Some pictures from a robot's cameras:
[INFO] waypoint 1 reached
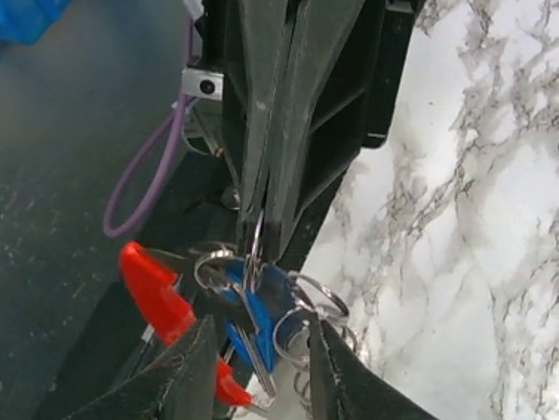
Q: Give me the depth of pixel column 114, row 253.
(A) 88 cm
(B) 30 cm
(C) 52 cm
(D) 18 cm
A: (C)
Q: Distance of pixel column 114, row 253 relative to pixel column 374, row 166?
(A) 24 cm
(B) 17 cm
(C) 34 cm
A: (A)
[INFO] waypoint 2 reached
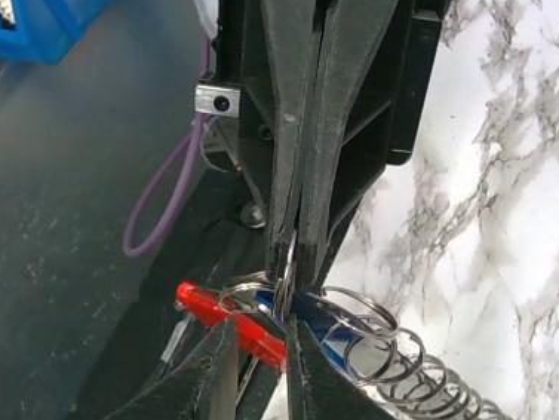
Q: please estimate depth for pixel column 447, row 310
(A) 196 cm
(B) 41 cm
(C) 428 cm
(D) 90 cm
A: (B)
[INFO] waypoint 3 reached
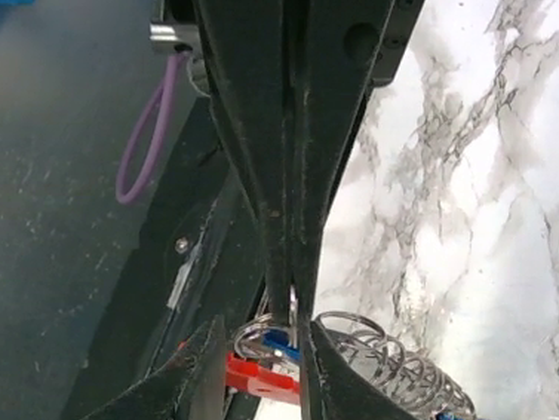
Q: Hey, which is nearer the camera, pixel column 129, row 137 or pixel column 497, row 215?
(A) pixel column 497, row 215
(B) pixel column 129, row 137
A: (A)
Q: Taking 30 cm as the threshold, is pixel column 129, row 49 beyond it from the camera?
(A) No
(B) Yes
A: (B)
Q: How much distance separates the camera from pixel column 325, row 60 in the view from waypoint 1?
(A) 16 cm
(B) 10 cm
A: (A)
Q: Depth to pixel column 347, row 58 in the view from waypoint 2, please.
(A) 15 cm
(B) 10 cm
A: (A)
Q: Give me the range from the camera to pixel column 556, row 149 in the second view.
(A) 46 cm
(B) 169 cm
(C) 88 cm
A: (A)
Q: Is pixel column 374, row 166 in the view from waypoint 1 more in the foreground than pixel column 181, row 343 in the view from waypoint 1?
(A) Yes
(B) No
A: (B)
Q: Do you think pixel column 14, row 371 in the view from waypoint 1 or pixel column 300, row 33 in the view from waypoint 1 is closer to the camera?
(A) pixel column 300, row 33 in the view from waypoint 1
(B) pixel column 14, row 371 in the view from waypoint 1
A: (A)
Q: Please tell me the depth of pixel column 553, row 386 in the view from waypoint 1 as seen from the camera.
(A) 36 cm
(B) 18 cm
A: (A)
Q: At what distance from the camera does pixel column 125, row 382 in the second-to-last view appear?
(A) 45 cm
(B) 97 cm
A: (A)
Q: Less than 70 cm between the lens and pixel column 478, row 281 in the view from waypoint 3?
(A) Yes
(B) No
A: (A)
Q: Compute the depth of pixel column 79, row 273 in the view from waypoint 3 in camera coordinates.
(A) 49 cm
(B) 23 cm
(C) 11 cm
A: (A)
